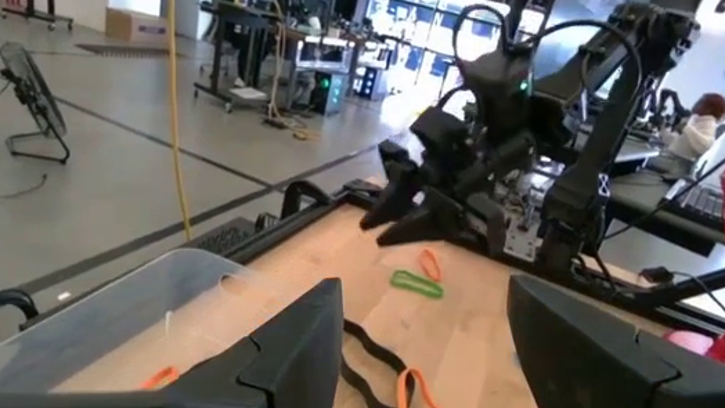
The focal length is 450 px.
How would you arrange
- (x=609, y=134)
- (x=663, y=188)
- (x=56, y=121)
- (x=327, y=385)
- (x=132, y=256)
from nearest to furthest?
(x=327, y=385) → (x=609, y=134) → (x=663, y=188) → (x=132, y=256) → (x=56, y=121)

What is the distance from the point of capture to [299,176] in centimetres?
300.1

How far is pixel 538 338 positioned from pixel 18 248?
211.9 cm

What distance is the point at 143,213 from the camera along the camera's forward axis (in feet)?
7.105

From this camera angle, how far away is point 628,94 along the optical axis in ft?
1.959

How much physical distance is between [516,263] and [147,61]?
203.82 inches

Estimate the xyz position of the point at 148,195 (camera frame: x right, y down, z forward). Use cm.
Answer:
(-109.1, -4.1, 232.8)

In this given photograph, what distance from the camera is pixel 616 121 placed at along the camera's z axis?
0.610 meters

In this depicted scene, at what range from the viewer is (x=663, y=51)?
565 millimetres

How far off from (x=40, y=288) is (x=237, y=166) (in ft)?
4.887

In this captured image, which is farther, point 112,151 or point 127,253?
point 112,151

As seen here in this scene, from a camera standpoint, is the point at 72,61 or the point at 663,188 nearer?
the point at 663,188

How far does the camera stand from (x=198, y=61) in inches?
187.28

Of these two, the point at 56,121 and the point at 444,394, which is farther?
the point at 56,121

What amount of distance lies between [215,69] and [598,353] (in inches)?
171.44

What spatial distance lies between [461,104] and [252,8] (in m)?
3.832

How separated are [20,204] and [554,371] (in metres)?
2.449

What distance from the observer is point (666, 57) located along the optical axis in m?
0.570

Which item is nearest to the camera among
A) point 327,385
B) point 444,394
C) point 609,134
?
point 327,385

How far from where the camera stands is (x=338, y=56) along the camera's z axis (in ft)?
15.675

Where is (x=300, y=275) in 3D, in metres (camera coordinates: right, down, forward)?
(-0.074, 0.088, 0.547)

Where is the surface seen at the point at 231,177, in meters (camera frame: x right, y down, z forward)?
(-0.794, -0.159, 2.766)

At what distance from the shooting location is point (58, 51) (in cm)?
436.5
